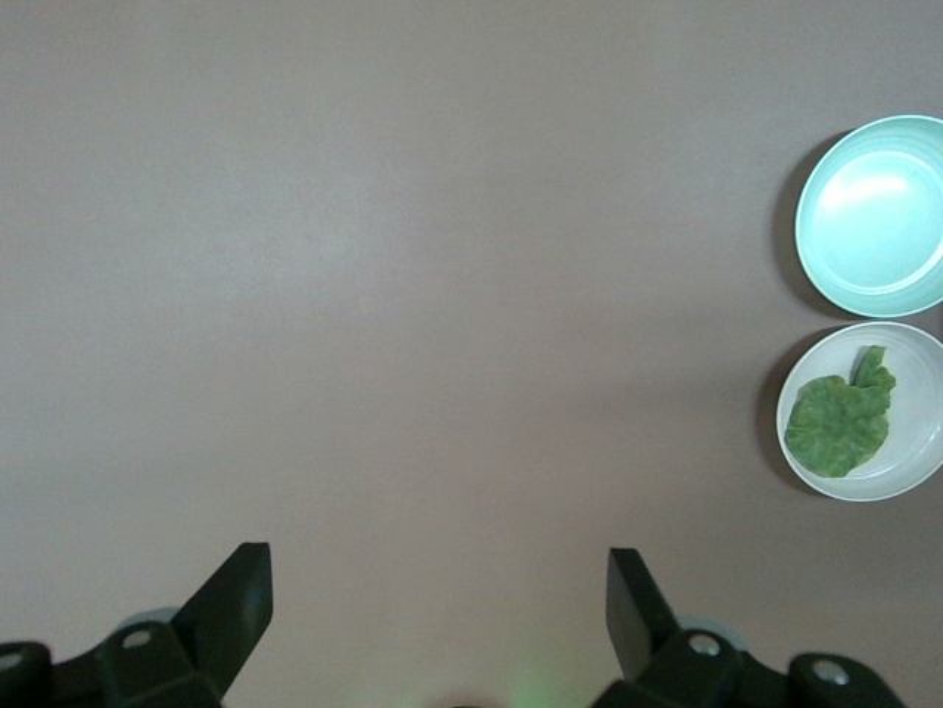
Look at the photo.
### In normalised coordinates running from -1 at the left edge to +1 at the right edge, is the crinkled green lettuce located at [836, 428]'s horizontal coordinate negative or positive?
Positive.

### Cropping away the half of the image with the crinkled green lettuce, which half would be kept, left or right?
Left.

